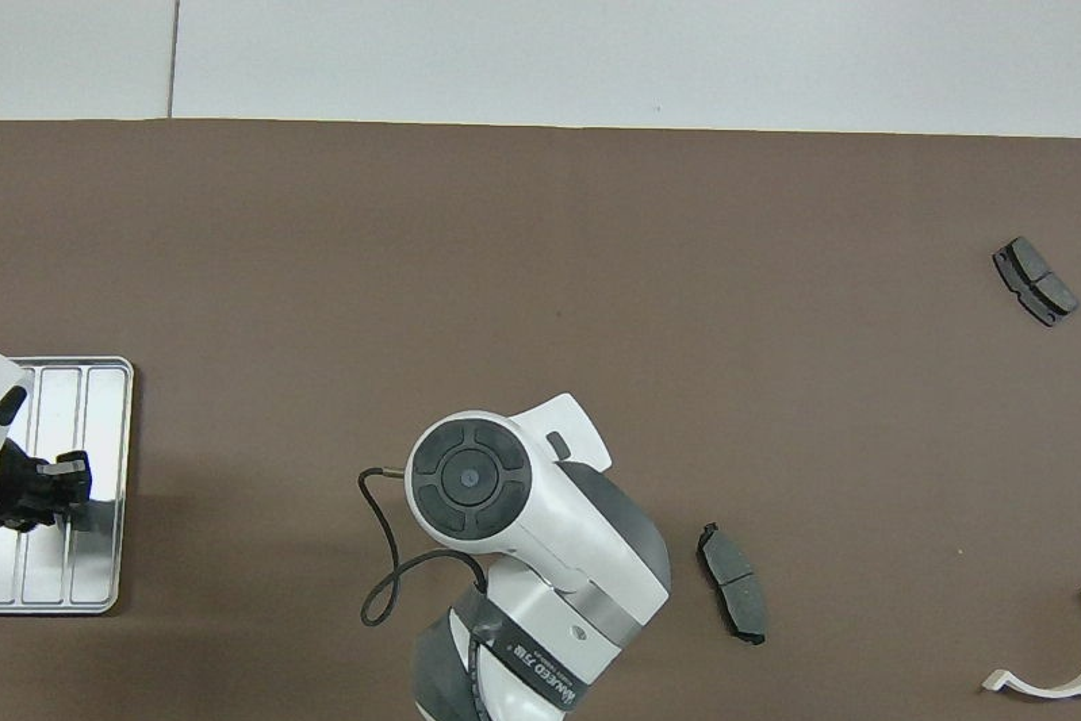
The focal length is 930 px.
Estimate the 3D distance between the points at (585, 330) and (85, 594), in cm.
52.6
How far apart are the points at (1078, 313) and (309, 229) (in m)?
0.758
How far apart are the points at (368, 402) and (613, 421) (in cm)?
23.6
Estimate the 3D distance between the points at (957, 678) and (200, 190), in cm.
86.8
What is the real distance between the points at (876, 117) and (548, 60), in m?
0.337
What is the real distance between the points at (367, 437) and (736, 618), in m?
0.388
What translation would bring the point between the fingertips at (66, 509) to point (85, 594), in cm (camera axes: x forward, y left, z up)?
-0.5, -2.0, -7.8
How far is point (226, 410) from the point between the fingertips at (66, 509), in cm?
16.9
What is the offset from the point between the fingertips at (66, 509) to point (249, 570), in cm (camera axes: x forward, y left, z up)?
0.7, -16.7, -5.7
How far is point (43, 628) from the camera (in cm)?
85.2
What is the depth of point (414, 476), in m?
0.532
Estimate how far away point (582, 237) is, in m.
0.918
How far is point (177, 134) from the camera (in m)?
0.925
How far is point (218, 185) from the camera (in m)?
0.924
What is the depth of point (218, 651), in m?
0.854
